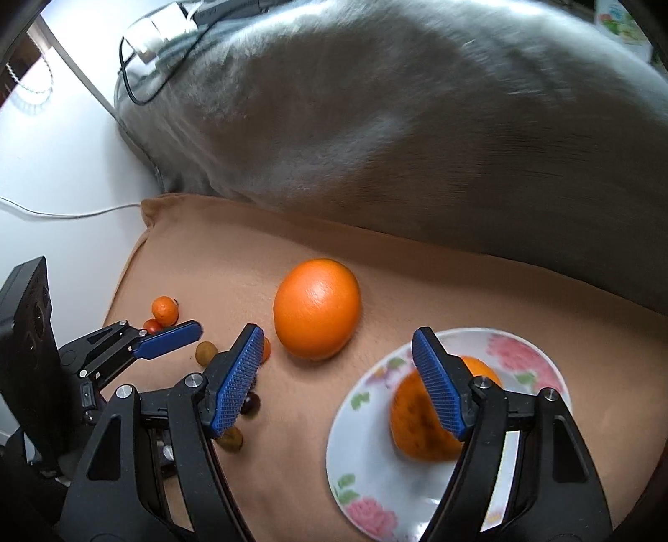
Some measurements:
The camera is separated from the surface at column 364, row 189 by 15.3 centimeters.
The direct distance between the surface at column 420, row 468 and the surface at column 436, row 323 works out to 11.9 centimeters.
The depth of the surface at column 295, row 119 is 13.6 centimeters.
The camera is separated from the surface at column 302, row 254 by 25.1 centimeters.
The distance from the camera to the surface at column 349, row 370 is 19.8 centimeters.
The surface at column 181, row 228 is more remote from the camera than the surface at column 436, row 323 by 14.1 centimeters.
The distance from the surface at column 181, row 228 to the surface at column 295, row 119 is 28.2 centimeters.
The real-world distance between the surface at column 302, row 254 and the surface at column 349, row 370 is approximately 11.9 centimeters.
